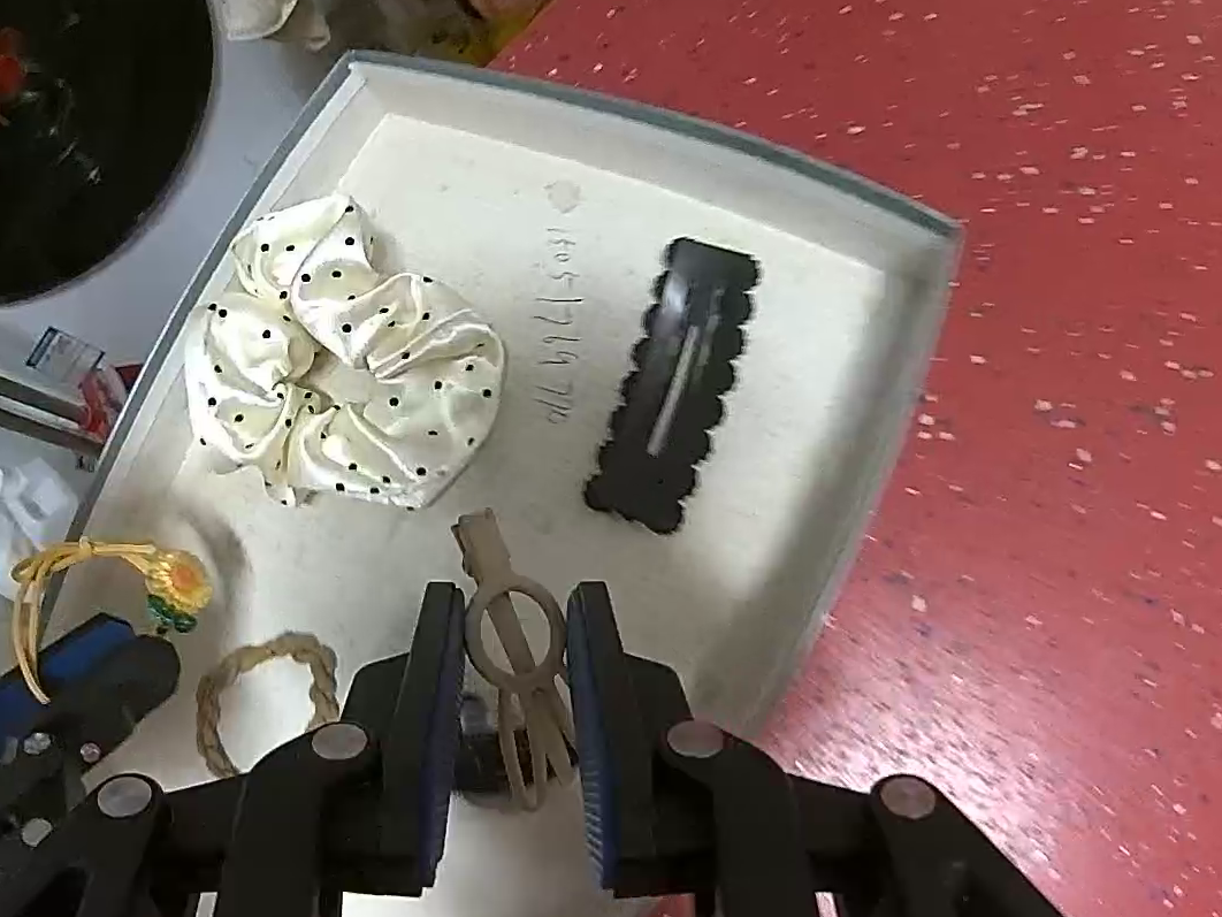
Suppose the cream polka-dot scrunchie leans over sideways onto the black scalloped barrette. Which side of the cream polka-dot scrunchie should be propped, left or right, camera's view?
right

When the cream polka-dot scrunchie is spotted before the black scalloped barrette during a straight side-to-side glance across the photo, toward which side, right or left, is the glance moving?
right

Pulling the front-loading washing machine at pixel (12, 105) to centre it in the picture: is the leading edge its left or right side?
right

